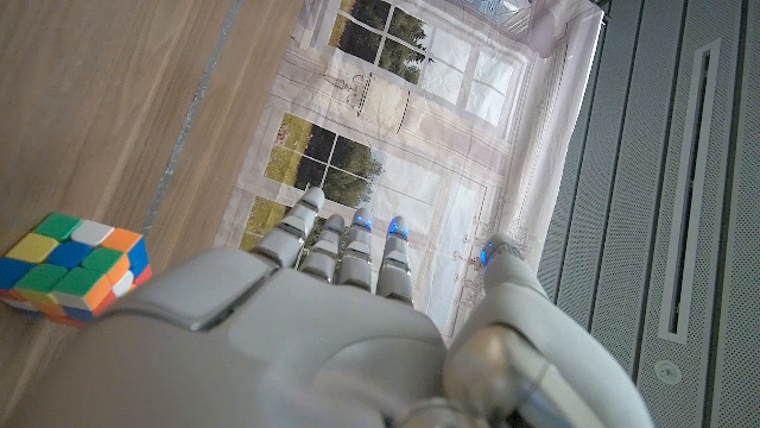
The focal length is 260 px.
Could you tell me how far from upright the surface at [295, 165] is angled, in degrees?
1°
